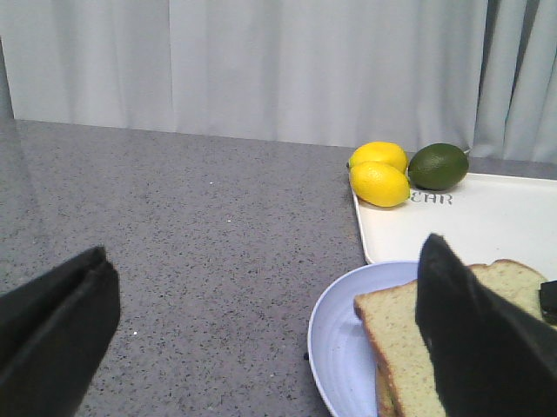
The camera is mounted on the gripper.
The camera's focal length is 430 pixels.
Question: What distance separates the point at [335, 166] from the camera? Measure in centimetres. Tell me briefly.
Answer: The depth of the point at [335, 166] is 67.8 cm.

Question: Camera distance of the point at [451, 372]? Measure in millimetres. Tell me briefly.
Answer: Seen from the camera, the point at [451, 372] lies at a depth of 87 mm.

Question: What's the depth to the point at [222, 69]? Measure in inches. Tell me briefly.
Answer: The z-distance from the camera to the point at [222, 69] is 27.5 in.

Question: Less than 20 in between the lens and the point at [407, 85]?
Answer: No

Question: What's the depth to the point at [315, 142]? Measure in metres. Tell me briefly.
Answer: From the lens, the point at [315, 142] is about 0.758 m away.

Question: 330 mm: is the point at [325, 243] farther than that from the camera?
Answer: Yes

